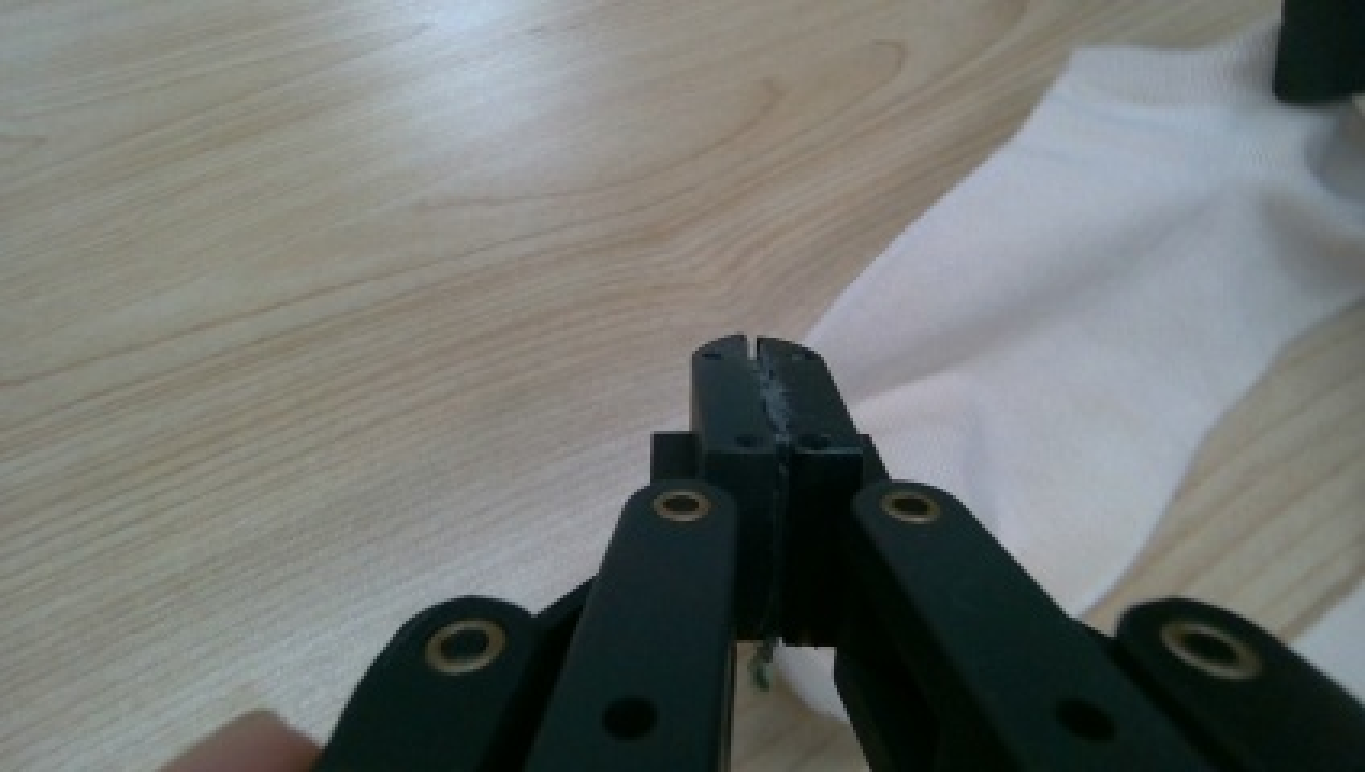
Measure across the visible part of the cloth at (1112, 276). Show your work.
Real size ~ 7.9 cm
Edges: (988, 158), (1237, 396)
Size in the image = sqrt((1237 - 988)**2 + (396 - 158)**2) = 344 px
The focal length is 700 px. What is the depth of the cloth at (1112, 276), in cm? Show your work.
Depth = focal length * real size / size in the image = 700 * 7.9 / 344 = 16.1 cm
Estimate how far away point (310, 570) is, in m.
0.12
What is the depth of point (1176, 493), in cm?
14.4
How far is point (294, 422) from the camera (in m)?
0.13
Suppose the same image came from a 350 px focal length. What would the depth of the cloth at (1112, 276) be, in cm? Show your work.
Depth = focal length * real size / size in the image = 350 * 7.9 / 344 = 8.0 cm
